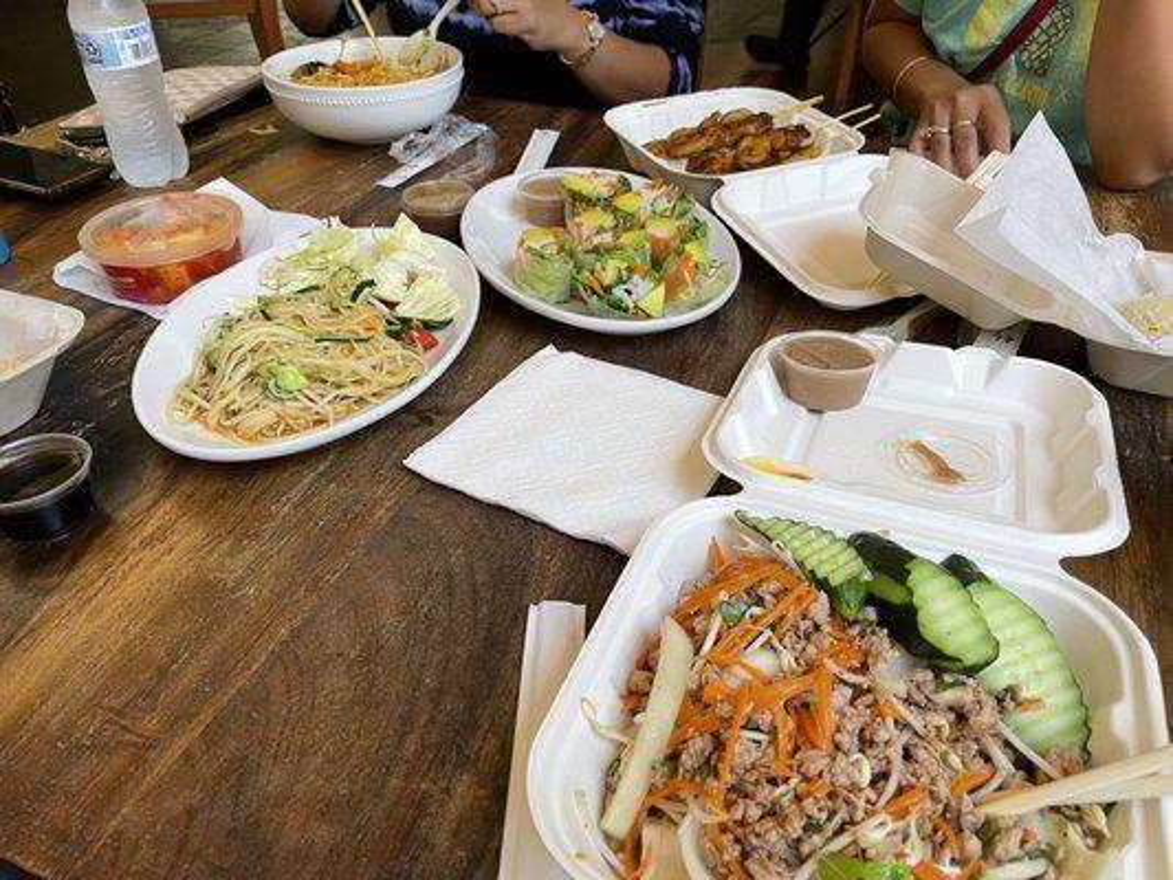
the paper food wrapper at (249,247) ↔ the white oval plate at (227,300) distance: 11.8 cm
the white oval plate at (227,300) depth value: 80.1 cm
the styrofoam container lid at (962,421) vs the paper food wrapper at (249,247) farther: The paper food wrapper
